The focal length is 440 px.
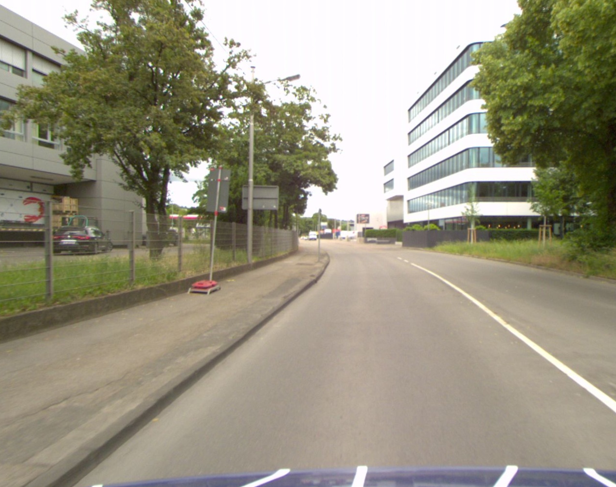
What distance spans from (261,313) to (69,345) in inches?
161

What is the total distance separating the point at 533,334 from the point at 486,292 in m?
6.06

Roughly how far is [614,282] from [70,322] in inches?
591

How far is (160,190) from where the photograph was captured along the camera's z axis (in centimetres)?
1553

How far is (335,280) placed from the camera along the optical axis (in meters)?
18.6

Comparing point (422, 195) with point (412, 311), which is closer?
point (412, 311)

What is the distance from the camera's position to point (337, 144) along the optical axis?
3923cm

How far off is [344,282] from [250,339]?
1008 cm

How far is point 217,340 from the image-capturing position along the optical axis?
761 centimetres

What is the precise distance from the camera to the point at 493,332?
308 inches

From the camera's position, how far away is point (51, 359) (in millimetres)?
6347

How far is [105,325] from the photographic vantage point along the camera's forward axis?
8.48 metres

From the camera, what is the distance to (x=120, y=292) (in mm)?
9811

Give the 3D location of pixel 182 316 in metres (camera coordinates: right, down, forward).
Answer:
(-2.53, 1.52, 9.65)

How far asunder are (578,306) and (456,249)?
2426 centimetres

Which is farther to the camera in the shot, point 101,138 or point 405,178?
point 405,178

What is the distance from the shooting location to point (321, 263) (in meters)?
25.9

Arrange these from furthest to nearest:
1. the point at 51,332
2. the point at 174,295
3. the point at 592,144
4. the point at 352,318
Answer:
the point at 592,144
the point at 174,295
the point at 352,318
the point at 51,332

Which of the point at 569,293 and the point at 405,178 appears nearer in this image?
the point at 569,293

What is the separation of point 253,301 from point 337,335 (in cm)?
445

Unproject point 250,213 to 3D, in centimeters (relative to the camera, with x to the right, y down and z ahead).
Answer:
(-227, -125, 1893)

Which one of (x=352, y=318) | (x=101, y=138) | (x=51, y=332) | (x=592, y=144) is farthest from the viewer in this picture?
(x=592, y=144)

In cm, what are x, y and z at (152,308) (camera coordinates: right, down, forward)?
(-336, 143, 1038)
